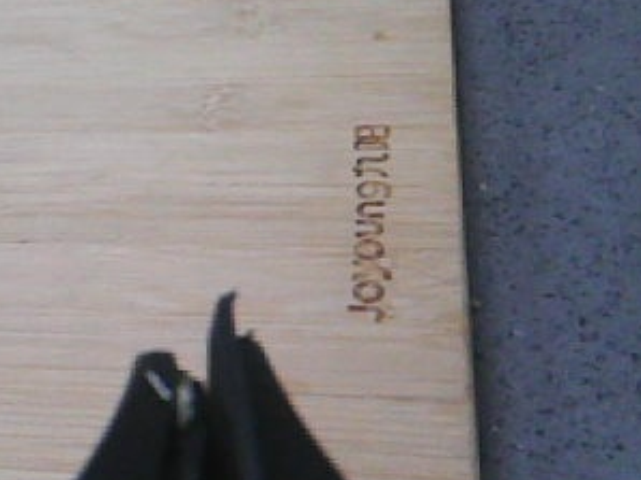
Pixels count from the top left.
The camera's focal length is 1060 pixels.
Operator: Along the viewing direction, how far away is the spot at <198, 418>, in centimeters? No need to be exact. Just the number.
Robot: 10
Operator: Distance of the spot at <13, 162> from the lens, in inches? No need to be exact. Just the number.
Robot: 12
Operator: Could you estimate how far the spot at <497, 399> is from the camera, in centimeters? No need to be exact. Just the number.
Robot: 27
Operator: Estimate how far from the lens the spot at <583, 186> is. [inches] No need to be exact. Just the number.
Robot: 12
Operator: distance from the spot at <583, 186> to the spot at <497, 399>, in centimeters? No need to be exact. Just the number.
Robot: 8
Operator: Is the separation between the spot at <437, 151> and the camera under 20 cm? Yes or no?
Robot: no
